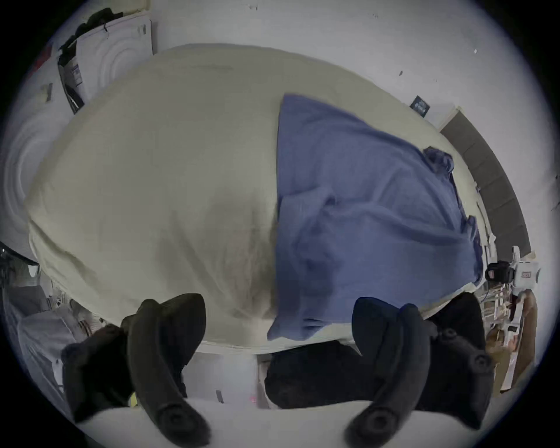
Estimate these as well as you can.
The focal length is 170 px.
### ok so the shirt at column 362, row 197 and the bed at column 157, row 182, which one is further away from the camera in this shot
The shirt

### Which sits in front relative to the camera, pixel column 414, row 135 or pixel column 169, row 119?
Pixel column 169, row 119

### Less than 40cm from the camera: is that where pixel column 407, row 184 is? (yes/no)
Yes

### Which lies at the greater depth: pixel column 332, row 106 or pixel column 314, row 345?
Pixel column 332, row 106

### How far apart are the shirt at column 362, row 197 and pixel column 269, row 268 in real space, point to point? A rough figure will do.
16cm

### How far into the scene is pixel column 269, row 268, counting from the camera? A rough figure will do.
16cm

